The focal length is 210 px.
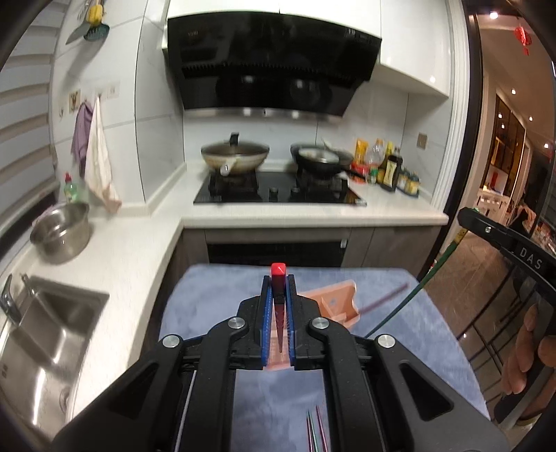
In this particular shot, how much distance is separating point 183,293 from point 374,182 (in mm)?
1193

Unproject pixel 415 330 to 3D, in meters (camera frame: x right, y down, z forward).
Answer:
(0.339, 0.260, 0.403)

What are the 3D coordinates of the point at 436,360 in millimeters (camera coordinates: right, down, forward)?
(368, 312, 318)

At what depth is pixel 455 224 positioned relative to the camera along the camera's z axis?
5.916ft

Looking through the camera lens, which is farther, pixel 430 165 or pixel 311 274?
pixel 430 165

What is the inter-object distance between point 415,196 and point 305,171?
72.3cm

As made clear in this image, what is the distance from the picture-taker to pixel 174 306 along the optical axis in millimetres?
465

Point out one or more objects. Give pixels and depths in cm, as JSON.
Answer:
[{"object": "red chopstick", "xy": [278, 278], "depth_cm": 10.4}, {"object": "blue-clothed desk", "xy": [209, 299], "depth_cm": 49.1}, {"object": "stove", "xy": [278, 193], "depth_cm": 96.1}, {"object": "pink tray", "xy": [339, 303], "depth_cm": 38.5}]

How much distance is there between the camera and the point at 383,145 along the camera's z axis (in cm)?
118.9

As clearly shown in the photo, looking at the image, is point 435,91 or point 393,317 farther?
point 435,91

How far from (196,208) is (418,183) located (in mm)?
1229

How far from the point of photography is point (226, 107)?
990mm

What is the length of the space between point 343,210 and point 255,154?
445 mm

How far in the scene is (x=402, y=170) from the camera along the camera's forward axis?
1186 mm

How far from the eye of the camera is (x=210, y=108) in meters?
0.979

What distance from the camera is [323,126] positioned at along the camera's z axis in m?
1.185

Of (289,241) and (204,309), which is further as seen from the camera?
(289,241)

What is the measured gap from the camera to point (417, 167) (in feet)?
3.792
